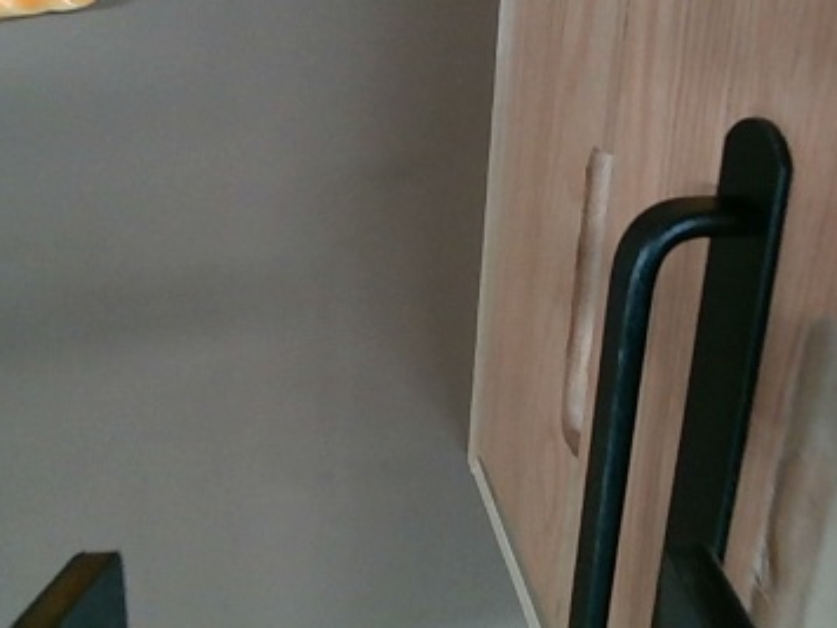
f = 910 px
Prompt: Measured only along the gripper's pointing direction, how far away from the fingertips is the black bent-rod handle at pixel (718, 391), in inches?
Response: about 3.1 inches

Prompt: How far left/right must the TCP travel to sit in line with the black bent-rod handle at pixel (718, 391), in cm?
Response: right 8.2 centimeters

